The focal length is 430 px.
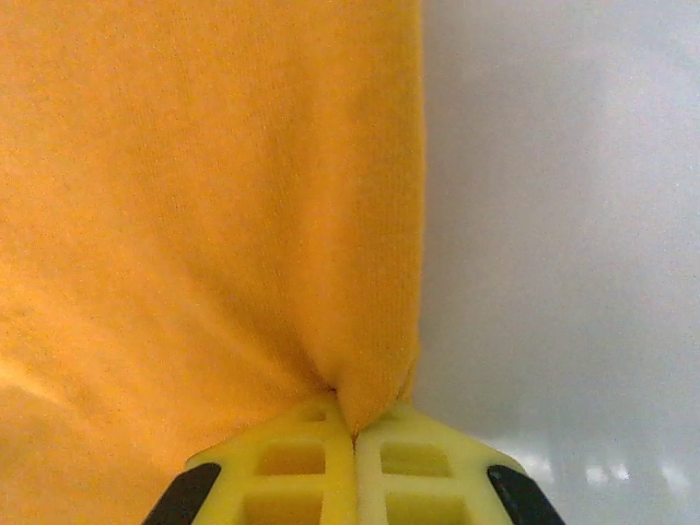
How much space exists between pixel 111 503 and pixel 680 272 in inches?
5.90

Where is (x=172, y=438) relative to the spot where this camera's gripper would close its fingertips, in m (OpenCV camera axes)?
(-0.047, 0.012, 0.017)

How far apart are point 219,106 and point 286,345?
51 mm

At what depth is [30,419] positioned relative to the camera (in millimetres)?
117

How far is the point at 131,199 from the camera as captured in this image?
9.4 centimetres

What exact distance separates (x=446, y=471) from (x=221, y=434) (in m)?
0.063

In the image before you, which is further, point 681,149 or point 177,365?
point 177,365

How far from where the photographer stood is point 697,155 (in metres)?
0.066

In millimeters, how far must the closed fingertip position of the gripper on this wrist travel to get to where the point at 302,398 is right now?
12

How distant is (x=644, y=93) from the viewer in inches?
2.58

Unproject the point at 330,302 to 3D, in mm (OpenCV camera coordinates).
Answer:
(-3, 8, 84)

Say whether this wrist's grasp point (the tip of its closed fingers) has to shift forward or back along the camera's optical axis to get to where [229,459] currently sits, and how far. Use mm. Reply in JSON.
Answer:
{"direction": "back", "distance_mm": 29}

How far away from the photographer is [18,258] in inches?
4.02

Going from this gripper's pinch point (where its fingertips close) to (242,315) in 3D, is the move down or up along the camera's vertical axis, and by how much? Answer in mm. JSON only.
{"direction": "up", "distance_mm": 22}

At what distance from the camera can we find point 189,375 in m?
0.105

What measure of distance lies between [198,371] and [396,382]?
0.167ft

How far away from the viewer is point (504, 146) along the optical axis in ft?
0.241

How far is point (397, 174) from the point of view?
7.7 cm

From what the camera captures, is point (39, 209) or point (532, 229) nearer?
point (532, 229)

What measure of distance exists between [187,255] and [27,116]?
45 mm

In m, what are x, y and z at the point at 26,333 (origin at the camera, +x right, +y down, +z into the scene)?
(-0.082, 0.018, 0.109)

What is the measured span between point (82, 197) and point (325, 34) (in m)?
0.065

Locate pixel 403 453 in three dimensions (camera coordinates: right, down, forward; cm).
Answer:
(0.9, 3.2, 7.2)

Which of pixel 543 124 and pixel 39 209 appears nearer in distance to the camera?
pixel 543 124

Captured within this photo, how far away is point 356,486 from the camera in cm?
5.9
